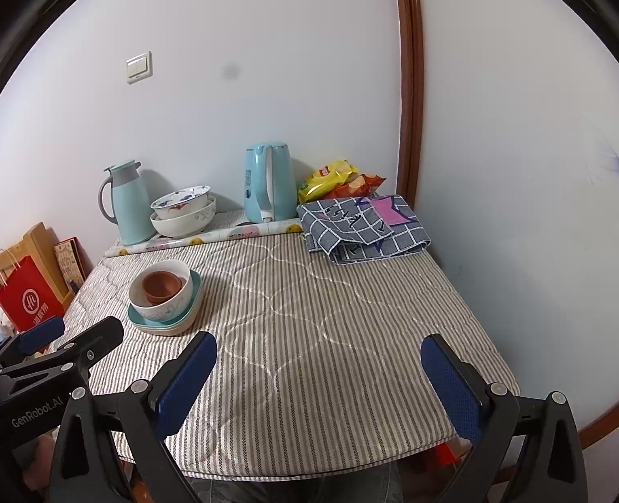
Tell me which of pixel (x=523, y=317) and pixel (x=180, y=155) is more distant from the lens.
pixel (x=180, y=155)
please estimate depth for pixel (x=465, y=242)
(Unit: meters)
0.532 m
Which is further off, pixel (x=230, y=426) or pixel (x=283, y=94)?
pixel (x=283, y=94)
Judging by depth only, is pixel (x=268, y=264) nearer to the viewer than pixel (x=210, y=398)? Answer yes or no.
no
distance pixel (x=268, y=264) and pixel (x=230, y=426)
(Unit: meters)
0.331 m
